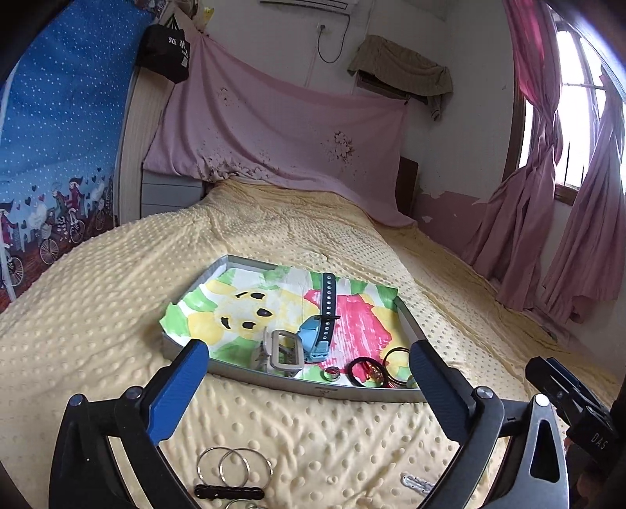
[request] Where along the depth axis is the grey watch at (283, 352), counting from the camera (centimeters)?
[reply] 25.3 centimeters
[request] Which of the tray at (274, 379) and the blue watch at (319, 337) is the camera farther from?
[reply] The blue watch
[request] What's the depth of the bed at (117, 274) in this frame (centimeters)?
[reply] 29.6 centimeters
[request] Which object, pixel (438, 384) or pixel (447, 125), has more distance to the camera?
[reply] Pixel (447, 125)
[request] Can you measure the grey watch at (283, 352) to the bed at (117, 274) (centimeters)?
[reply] 29.2 centimeters
